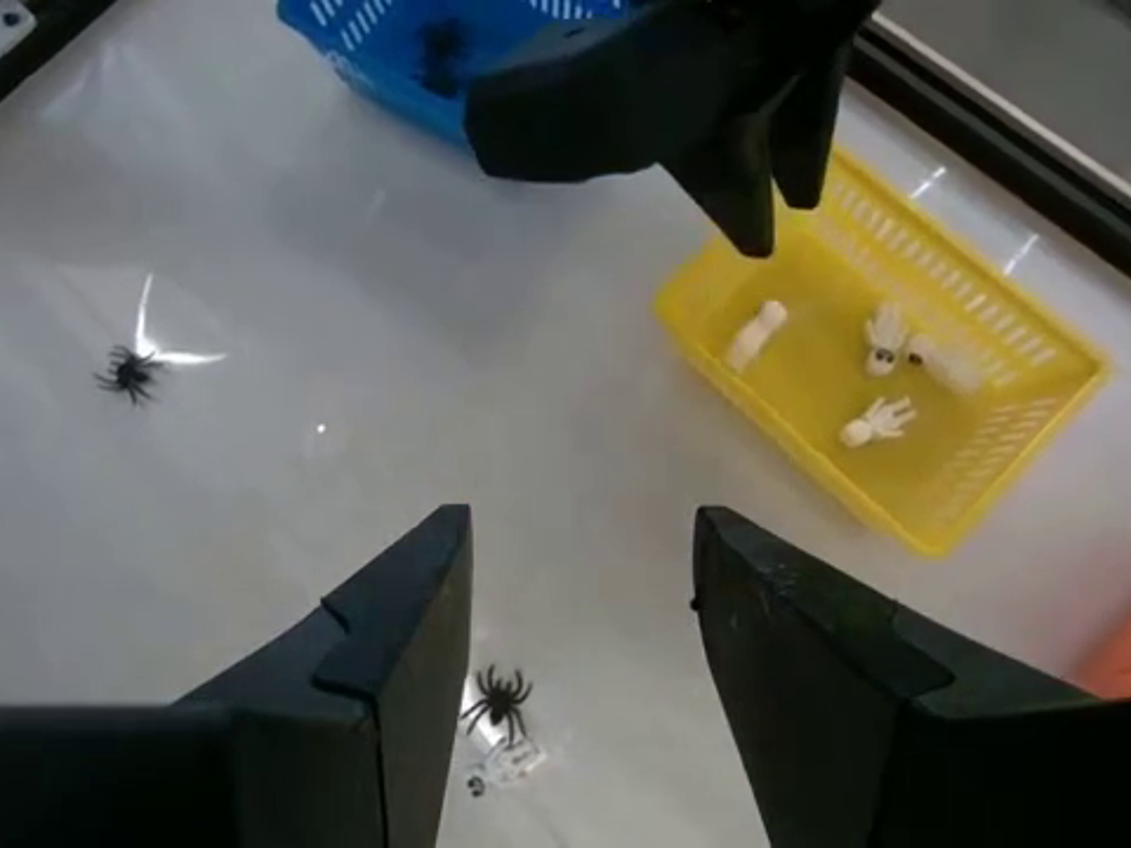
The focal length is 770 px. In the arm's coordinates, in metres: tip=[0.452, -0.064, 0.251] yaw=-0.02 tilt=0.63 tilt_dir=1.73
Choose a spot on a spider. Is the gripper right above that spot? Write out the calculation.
Spider: at (503, 693)
Where the gripper would land: (623, 600)
Offset right in the picture ≈ -0.054 m
Offset up in the picture ≈ -0.040 m
Picture right, in the arm's axes = (cos(yaw), sin(yaw)) = (cos(-0.02), sin(-0.02)) = (1.000, -0.020)
Picture up, in the arm's axes = (-sin(yaw), cos(yaw)) = (0.020, 1.000)
Move = offset right × picture right + offset up × picture up = -0.054 × (1.000, -0.020) + (-0.040) × (0.020, 1.000) = (-0.055, -0.039) m
Goal = tip + move = (0.452, -0.064) + (-0.055, -0.039) = (0.397, -0.103) m
Distance to move = √((-0.055)² + (-0.039)²) = 0.067 m
Lined up (within 0.02 m)? 0.067 ≥ 0.02, so no
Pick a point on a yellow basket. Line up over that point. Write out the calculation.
Yellow basket: at (865, 255)
Where the gripper would land: (623, 600)
Offset right in the picture ≈ 0.118 m
Offset up in the picture ≈ 0.156 m
Picture right, in the arm's axes = (cos(yaw), sin(yaw)) = (cos(-0.02), sin(-0.02)) = (1.000, -0.020)
Picture up, in the arm's axes = (-sin(yaw), cos(yaw)) = (0.020, 1.000)
Move = offset right × picture right + offset up × picture up = 0.118 × (1.000, -0.020) + 0.156 × (0.020, 1.000) = (0.121, 0.154) m
Goal = tip + move = (0.452, -0.064) + (0.121, 0.154) = (0.573, 0.090) m
Distance to move = √(0.121² + 0.154²) = 0.196 m
Lined up already (within 0.02 m)? 0.196 ≥ 0.02, so no
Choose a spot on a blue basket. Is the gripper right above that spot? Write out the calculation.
Blue basket: at (382, 34)
Where the gripper would land: (623, 600)
Offset right in the picture ≈ -0.123 m
Offset up in the picture ≈ 0.307 m
Picture right, in the arm's axes = (cos(yaw), sin(yaw)) = (cos(-0.02), sin(-0.02)) = (1.000, -0.020)
Picture up, in the arm's axes = (-sin(yaw), cos(yaw)) = (0.020, 1.000)
Move = offset right × picture right + offset up × picture up = -0.123 × (1.000, -0.020) + 0.307 × (0.020, 1.000) = (-0.117, 0.309) m
Goal = tip + move = (0.452, -0.064) + (-0.117, 0.309) = (0.335, 0.245) m
Distance to move = √((-0.117)² + 0.309²) = 0.330 m
Lined up (within 0.02 m)? 0.330 ≥ 0.02, so no
